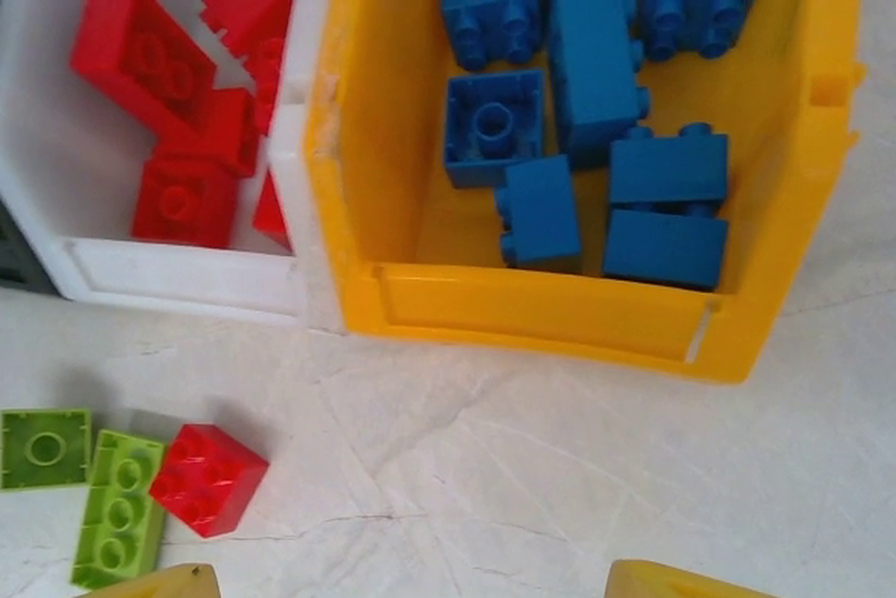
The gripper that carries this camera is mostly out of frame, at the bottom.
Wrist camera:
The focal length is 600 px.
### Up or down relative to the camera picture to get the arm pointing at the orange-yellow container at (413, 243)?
up

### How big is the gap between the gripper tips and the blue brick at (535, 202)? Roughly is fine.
13 cm

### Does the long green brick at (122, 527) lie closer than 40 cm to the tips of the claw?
yes

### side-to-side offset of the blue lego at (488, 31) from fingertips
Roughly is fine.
right: 3 cm

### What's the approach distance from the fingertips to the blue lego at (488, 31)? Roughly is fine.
17 cm

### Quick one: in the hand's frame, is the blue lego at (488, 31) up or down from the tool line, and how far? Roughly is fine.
up: 9 cm

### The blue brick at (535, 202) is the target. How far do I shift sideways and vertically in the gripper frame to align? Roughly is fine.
right: 4 cm, then up: 4 cm

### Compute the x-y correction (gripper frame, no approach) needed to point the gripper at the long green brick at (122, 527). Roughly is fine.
left: 11 cm, then down: 9 cm

